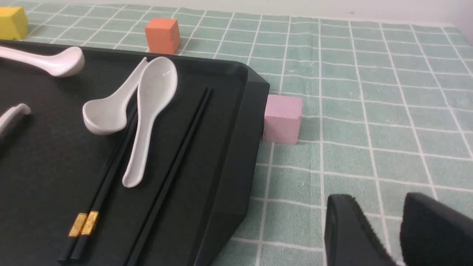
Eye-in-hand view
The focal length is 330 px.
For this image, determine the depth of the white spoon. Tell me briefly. Somewhere near 33.2cm.
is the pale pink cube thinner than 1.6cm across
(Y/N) N
